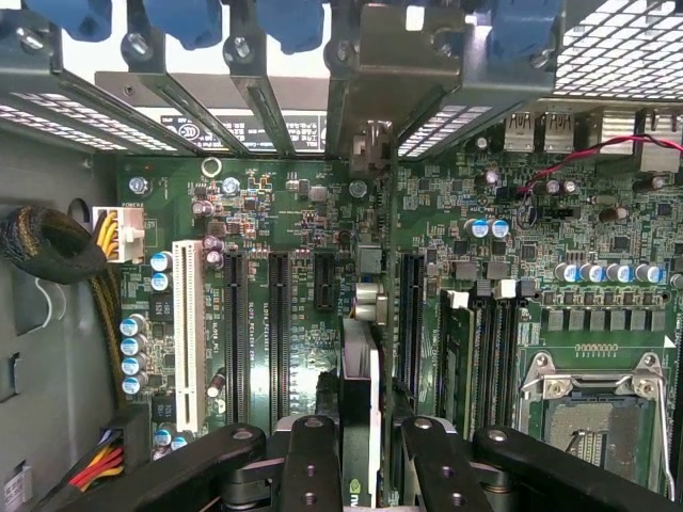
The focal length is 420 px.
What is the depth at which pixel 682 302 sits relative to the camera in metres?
0.21

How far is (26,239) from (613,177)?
0.24 meters

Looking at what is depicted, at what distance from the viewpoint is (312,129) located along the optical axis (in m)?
0.14

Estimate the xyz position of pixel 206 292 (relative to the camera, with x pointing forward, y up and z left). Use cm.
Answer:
(19.4, -1.5, 6.2)

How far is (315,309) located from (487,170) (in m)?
0.10

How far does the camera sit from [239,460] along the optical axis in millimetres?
91

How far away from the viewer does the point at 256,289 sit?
0.20 meters

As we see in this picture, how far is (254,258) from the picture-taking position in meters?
0.20

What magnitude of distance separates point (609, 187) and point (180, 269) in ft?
0.67

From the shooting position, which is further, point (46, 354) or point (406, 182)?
point (406, 182)

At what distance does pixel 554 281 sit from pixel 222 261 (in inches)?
6.24

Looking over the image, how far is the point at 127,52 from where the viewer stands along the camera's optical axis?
0.271 feet

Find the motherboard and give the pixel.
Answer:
(320, 212)

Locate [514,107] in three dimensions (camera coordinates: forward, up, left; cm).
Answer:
(10.0, 3.7, -4.2)

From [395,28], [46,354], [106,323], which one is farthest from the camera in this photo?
[106,323]

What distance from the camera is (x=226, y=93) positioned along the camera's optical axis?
0.10 meters

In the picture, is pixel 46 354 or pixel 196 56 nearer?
pixel 196 56

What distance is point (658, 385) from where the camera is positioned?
0.21m
